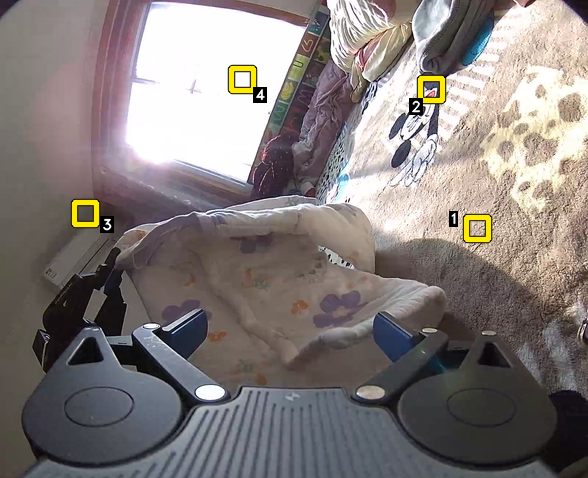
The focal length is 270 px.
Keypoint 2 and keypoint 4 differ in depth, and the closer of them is keypoint 2.
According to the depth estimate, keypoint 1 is nine inches from the camera.
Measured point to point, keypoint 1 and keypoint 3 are one hundred twenty inches apart.
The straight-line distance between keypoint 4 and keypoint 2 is sixty-three inches.
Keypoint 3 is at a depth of eighty-seven inches.
